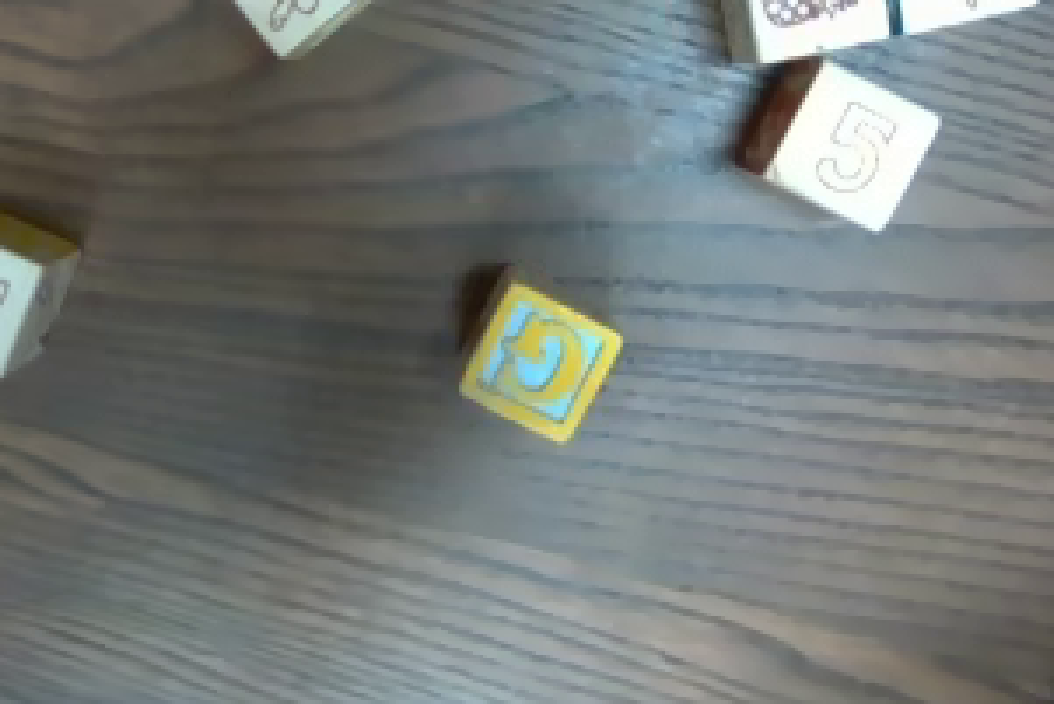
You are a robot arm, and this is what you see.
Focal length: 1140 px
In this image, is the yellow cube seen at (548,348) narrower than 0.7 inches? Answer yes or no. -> No
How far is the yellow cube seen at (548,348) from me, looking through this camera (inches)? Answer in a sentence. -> Seen from the camera, the yellow cube seen at (548,348) lies at a depth of 10.4 inches.
